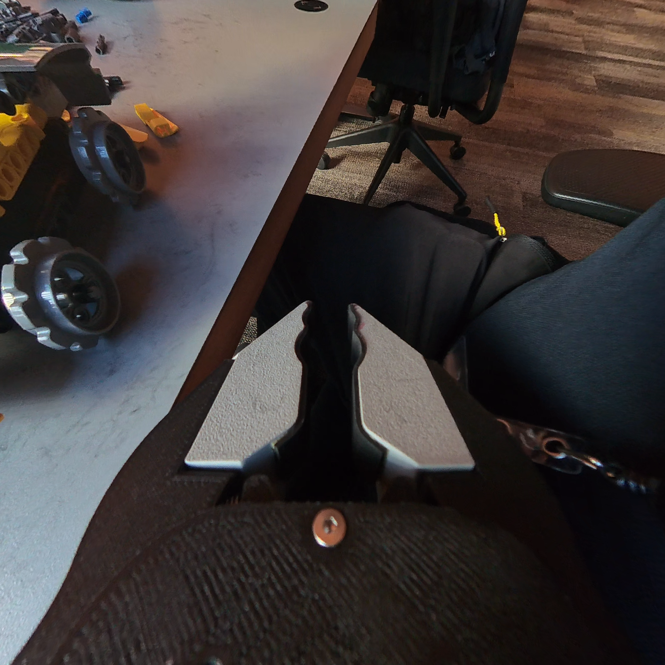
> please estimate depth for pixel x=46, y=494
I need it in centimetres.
approx. 9.1 centimetres
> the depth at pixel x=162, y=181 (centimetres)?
approx. 16.1 centimetres
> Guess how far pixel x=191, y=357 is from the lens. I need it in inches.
approx. 4.5 inches
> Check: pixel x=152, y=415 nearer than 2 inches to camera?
no
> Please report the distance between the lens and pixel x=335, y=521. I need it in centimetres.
approx. 5.2 centimetres
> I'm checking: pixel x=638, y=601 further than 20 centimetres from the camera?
no
